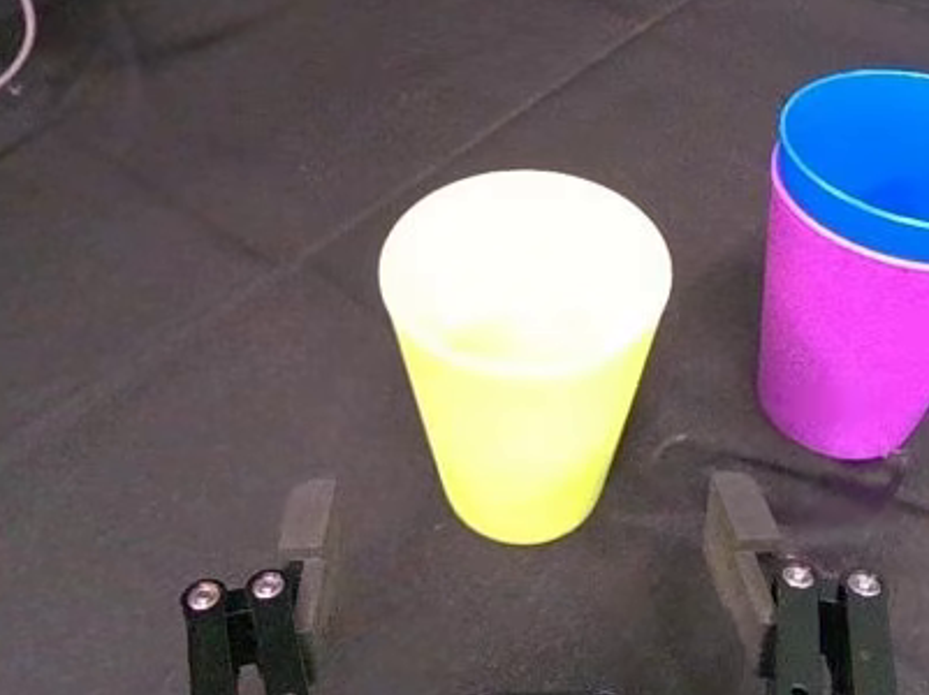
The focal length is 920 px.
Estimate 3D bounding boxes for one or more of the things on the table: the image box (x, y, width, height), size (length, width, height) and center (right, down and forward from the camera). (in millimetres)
yellow cup: [380, 171, 292, 373], [61, 61, 84], [15, 9, 230] mm

